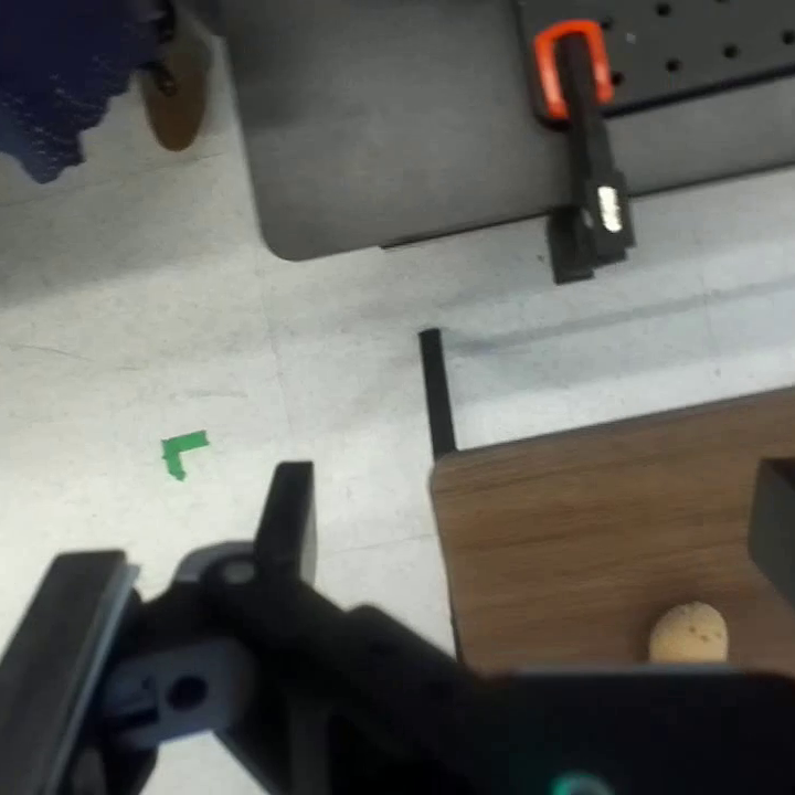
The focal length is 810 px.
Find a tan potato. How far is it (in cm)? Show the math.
Pixel: (690, 636)
Opposite edges: (650, 633), (727, 631)
Size in the image = √((727 − 650)² + (633 − 631)²) = 77 px
Physical size ≈ 4.1 cm
Depth = focal length × physical size / size in the image = 810 × 4.1 / 77 = 43.1 cm
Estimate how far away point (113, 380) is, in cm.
123.4
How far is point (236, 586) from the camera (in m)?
0.111
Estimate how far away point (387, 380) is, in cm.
120.6
